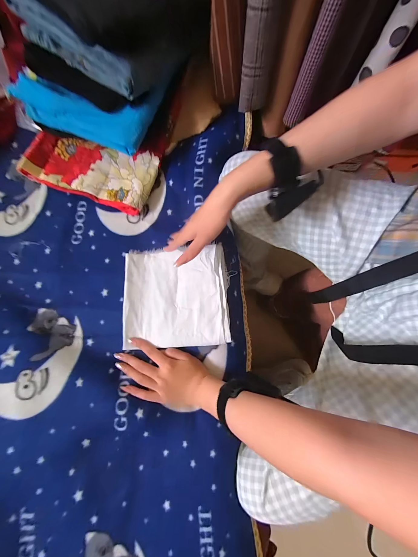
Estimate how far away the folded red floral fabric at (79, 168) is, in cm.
47.4
